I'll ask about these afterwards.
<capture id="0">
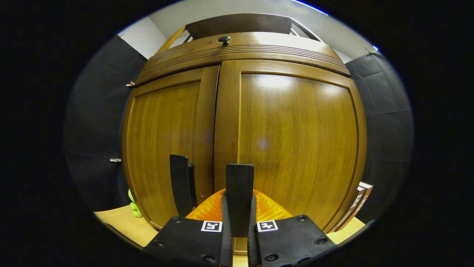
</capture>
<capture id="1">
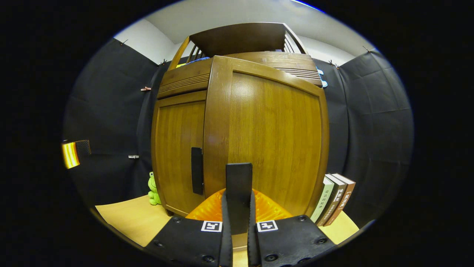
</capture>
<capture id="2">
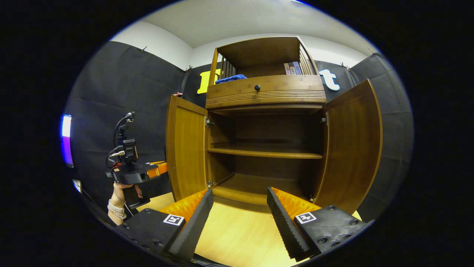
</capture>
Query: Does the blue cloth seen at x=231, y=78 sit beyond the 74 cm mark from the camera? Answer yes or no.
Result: no
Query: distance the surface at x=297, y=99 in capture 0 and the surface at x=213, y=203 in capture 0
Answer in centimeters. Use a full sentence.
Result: The segment joining the surface at x=297, y=99 in capture 0 and the surface at x=213, y=203 in capture 0 has a length of 18.7 cm.
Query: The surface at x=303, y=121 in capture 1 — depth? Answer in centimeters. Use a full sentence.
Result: The z-distance from the camera to the surface at x=303, y=121 in capture 1 is 20.4 cm.
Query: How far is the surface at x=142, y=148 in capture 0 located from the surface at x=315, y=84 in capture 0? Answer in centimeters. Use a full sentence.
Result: Going straight from the surface at x=142, y=148 in capture 0 to the surface at x=315, y=84 in capture 0 covers 36.9 cm.
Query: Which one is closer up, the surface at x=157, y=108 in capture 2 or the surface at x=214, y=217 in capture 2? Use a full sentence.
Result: Comparing the surface at x=157, y=108 in capture 2 and the surface at x=214, y=217 in capture 2, the smaller distance from the camera belongs to the surface at x=214, y=217 in capture 2.
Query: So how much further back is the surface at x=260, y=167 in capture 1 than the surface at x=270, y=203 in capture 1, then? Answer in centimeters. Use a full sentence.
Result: Relative to the surface at x=270, y=203 in capture 1, the surface at x=260, y=167 in capture 1 is further back by 7.3 cm.
